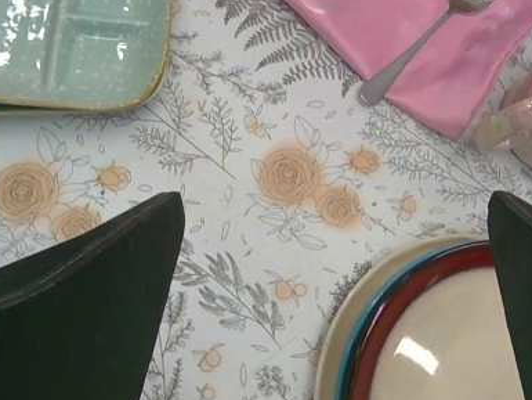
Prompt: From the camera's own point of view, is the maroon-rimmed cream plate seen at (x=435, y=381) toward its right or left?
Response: Right.

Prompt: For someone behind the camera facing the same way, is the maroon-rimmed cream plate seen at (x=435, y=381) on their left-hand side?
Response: No.

